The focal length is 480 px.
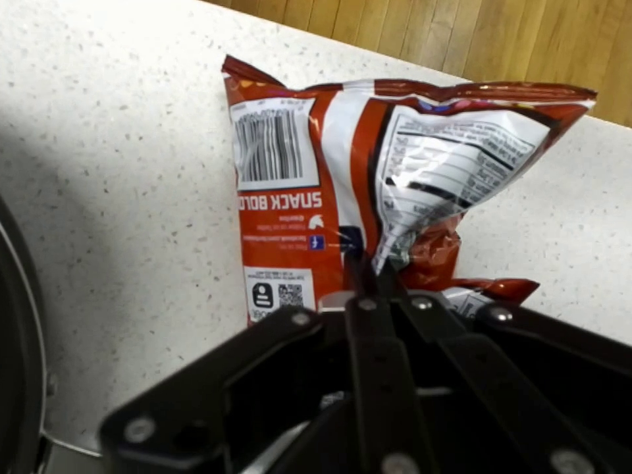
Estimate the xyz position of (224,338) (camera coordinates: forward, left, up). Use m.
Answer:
(0.254, 0.049, -0.054)

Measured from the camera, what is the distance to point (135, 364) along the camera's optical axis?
24.2 centimetres

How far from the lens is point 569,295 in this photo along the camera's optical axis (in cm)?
31.7

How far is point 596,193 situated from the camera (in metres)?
0.306

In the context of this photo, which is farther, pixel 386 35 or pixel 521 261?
pixel 386 35

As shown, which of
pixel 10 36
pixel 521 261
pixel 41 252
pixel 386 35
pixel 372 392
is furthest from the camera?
pixel 386 35

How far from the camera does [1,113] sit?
202 millimetres

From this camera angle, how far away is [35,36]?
0.656ft

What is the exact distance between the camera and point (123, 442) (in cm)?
8.0

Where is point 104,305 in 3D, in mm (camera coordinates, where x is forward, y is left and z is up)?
(232, 105, -34)

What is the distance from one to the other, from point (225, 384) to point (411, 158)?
91 mm

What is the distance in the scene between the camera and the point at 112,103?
214mm

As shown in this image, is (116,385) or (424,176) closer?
(424,176)

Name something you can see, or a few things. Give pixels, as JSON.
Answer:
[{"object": "red snack bag", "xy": [279, 230]}, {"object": "barcode", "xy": [268, 148]}]

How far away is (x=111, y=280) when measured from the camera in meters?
0.230

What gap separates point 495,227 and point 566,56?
1.266 m

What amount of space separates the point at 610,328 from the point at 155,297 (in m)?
0.293
